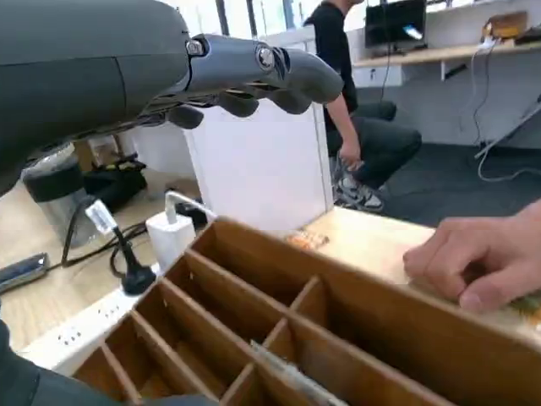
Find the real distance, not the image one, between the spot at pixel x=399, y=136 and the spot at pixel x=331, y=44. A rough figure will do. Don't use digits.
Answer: fifty centimetres
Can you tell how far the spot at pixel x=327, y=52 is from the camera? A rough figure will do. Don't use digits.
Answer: one hundred sixty centimetres
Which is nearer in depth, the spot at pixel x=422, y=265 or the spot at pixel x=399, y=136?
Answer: the spot at pixel x=422, y=265
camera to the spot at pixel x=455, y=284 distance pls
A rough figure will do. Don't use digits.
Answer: thirty-one centimetres
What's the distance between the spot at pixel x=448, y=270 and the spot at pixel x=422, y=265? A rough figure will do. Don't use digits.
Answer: three centimetres
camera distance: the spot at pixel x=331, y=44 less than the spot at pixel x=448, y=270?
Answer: nope
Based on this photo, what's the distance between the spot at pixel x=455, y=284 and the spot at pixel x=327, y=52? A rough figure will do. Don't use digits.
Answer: one hundred forty-seven centimetres
